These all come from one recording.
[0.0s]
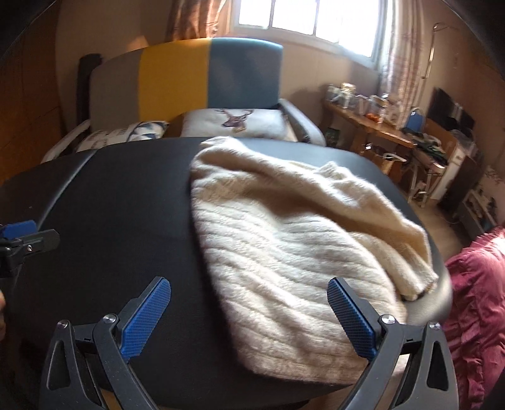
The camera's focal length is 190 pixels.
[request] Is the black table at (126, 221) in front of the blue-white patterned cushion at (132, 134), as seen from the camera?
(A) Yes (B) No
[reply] (A) Yes
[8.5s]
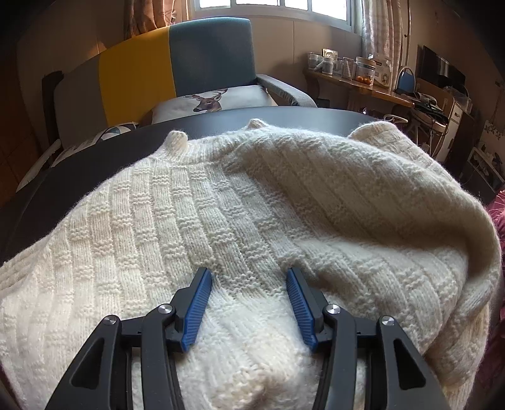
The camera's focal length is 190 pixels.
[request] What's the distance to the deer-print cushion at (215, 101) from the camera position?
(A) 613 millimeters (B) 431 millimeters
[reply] (A) 613 millimeters
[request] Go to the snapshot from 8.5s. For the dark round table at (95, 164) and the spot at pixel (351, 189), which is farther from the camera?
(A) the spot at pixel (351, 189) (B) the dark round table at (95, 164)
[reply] (B) the dark round table at (95, 164)
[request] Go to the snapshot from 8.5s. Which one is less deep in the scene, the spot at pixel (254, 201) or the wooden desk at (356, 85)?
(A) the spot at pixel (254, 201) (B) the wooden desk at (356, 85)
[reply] (A) the spot at pixel (254, 201)
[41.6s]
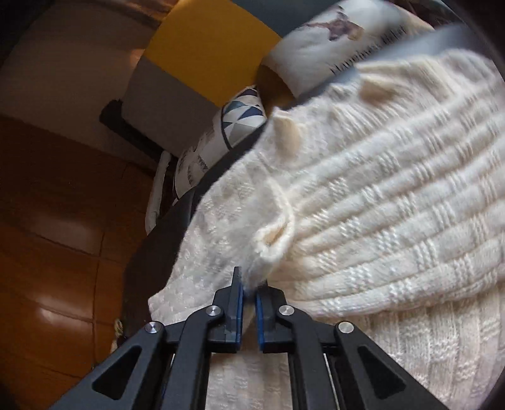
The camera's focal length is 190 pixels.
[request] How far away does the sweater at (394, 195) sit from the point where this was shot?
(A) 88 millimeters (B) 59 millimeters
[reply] (A) 88 millimeters
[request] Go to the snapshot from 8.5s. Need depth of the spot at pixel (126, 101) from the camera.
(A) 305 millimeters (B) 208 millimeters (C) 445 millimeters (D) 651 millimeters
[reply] (D) 651 millimeters
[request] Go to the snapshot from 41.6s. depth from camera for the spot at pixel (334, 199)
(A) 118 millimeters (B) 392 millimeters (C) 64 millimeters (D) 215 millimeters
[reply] (A) 118 millimeters
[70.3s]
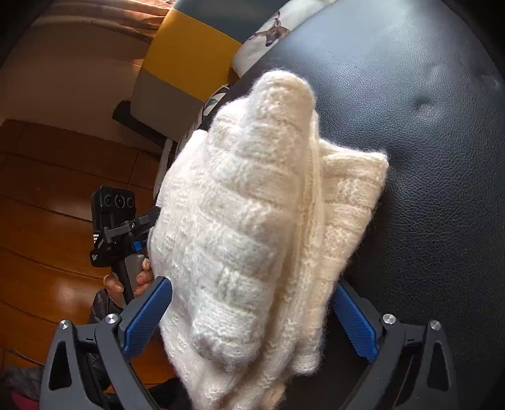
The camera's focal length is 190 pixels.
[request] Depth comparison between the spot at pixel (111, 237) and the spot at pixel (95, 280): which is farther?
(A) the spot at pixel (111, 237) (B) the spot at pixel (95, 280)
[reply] (B) the spot at pixel (95, 280)
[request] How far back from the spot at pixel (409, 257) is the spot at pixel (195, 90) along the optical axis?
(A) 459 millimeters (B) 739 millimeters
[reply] (B) 739 millimeters
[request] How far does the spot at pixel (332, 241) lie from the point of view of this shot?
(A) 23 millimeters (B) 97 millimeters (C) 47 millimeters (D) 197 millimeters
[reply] (B) 97 millimeters
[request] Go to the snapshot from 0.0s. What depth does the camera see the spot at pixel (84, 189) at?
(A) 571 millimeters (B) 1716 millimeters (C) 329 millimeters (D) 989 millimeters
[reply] (C) 329 millimeters
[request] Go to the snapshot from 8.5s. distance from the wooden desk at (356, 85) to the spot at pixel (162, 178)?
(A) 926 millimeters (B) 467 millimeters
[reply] (A) 926 millimeters
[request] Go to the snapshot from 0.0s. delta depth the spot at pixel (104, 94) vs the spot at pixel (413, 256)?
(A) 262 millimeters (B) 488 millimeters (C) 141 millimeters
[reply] (B) 488 millimeters
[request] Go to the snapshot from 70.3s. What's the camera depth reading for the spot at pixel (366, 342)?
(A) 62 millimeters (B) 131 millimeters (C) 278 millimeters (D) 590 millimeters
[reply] (A) 62 millimeters
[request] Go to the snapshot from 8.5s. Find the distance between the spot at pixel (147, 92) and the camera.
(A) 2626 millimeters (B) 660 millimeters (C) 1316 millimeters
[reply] (B) 660 millimeters
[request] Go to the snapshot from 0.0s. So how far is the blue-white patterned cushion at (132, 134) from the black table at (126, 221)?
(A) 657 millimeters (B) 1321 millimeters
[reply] (A) 657 millimeters
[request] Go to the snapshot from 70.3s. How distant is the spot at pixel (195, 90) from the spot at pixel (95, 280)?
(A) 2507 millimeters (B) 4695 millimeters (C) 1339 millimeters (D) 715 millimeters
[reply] (C) 1339 millimeters
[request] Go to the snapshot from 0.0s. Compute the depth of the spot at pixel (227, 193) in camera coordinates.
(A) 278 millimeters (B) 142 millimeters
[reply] (A) 278 millimeters
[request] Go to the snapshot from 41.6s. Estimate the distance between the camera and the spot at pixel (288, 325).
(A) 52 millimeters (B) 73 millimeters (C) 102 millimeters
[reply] (B) 73 millimeters
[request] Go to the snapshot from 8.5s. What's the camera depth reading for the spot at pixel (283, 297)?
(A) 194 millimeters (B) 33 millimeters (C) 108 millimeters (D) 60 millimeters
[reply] (C) 108 millimeters
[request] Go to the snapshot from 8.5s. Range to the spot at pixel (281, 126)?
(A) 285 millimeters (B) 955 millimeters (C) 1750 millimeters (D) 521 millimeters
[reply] (A) 285 millimeters
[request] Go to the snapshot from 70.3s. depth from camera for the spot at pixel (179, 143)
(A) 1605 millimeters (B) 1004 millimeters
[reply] (B) 1004 millimeters
